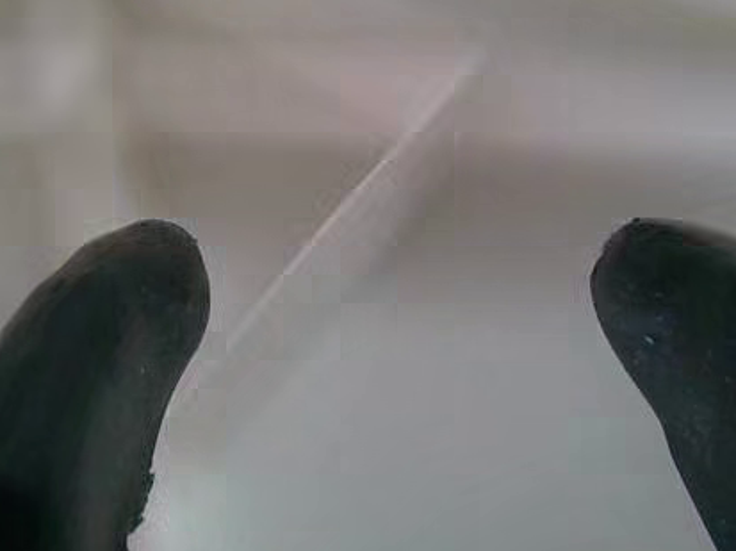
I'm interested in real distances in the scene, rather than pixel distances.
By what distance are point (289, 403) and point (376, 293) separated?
0.033m

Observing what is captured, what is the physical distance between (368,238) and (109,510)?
0.118 meters

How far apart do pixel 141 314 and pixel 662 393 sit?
61 mm

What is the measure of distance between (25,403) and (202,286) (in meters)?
0.042

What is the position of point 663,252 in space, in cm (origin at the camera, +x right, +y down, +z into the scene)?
(3.5, -0.3, 8.8)

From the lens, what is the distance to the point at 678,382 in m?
0.084

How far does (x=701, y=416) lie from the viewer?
8.0cm

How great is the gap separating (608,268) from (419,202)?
3.52 inches

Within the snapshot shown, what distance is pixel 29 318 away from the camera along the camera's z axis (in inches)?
2.75

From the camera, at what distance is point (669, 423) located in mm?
87

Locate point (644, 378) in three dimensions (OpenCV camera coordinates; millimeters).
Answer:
(34, 13, 92)

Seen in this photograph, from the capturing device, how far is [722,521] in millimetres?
77

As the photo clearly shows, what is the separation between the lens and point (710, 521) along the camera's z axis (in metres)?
0.079

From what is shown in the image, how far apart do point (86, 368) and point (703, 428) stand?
63 millimetres

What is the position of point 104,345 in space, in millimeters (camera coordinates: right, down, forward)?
(-25, 7, 69)

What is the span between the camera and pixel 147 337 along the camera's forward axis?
0.258ft

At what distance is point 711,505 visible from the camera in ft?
0.259

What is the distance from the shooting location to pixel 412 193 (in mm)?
186
